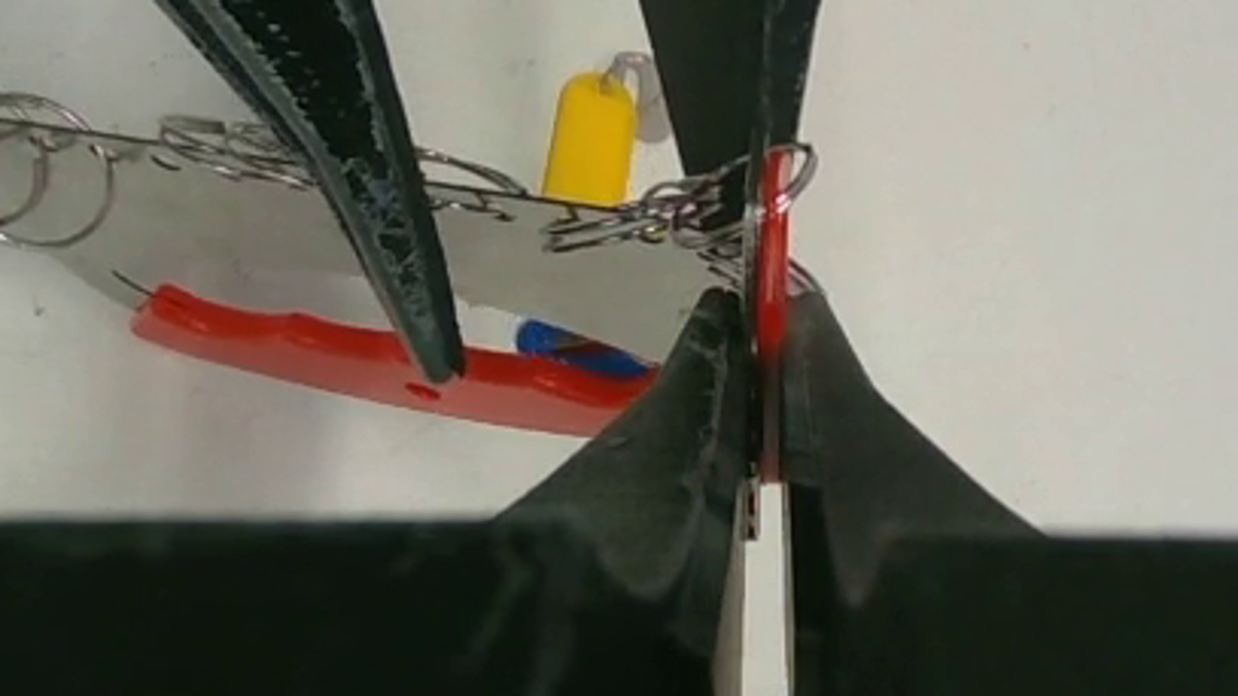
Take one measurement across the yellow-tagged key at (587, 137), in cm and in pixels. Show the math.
Real size ≈ 2.1 cm
Edge pixels: (555, 131), (633, 146)
Size in the image = √((633 − 555)² + (146 − 131)²) = 79 px
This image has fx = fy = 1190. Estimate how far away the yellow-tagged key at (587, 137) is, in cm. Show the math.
Distance = focal length × real size / size in the image = 1190 × 2.1 / 79 = 31.6 cm
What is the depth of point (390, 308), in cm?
13.5
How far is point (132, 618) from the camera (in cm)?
3.2
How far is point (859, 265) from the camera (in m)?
0.371
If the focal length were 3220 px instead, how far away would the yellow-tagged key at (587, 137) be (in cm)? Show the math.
Distance = focal length × real size / size in the image = 3220 × 2.1 / 79 = 85.6 cm
